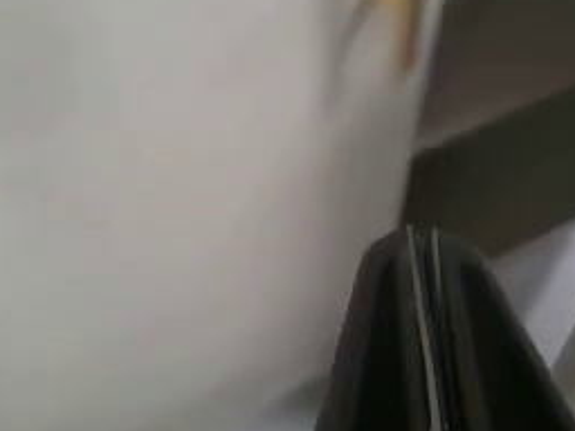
Q: i need the depth for the spot at x=153, y=7
Reply in plain English.
A: Along the camera's viewing axis, the spot at x=153, y=7 is 0.263 m out.
Q: I need to know: is the spot at x=25, y=194 nearer the camera than the spot at x=317, y=194 is? Return a boolean.
A: True
Q: How far is the spot at x=1, y=178 from me, looking through this camera? Reply in plain English.
A: The spot at x=1, y=178 is at a depth of 0.288 m.
Q: The spot at x=299, y=274 and the spot at x=284, y=209: which one is nearer to the camera? Reply in plain English.
A: Of the spot at x=299, y=274 and the spot at x=284, y=209, nearest the camera position is the spot at x=284, y=209.
Q: Depth reading at the spot at x=373, y=21? Reply in plain English.
A: The distance between the lens and the spot at x=373, y=21 is 0.325 m.
